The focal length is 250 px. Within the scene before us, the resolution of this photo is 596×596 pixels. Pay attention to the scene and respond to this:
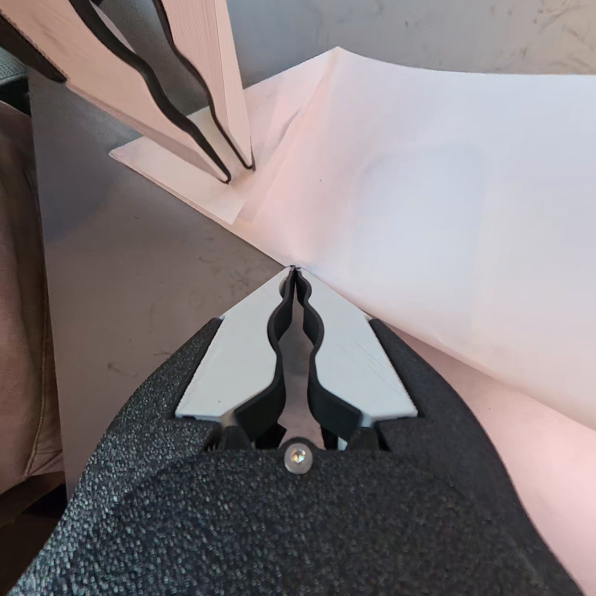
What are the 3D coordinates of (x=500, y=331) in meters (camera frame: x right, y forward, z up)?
(0.112, 0.138, -0.018)

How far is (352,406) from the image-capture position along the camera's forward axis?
0.066 m

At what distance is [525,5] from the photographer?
0.126m

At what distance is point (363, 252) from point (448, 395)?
95 mm

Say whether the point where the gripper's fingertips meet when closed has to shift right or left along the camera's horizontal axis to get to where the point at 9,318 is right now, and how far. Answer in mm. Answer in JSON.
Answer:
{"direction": "left", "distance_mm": 193}

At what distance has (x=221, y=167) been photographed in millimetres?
128

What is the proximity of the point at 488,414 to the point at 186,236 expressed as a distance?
0.696 feet

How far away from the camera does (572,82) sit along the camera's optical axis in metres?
0.125

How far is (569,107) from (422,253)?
0.098 meters

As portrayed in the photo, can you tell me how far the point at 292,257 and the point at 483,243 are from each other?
0.349ft

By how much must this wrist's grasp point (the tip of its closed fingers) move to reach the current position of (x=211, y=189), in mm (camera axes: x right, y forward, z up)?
(-56, 7, 55)

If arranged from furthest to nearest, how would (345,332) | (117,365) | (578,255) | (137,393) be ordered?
(117,365) → (578,255) → (345,332) → (137,393)

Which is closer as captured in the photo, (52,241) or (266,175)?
(266,175)

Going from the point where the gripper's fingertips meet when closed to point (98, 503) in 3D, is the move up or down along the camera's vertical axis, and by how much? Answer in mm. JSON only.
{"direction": "down", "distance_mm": 54}

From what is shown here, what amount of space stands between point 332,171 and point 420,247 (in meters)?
0.067

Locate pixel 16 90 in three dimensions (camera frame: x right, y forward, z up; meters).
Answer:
(-0.298, 0.264, 0.219)

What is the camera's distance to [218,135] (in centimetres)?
15.4

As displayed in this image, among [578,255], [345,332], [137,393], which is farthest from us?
[578,255]

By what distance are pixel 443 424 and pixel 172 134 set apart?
0.467 feet

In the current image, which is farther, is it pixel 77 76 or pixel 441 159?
pixel 441 159

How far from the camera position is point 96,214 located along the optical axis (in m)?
0.175

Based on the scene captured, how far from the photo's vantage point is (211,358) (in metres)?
0.080

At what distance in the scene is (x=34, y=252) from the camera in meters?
0.186

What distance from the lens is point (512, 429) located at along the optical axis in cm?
13.9

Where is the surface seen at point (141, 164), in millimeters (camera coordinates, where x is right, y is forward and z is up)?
(-104, 167, 89)

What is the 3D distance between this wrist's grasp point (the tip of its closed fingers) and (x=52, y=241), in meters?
0.183

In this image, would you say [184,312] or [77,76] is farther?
[184,312]
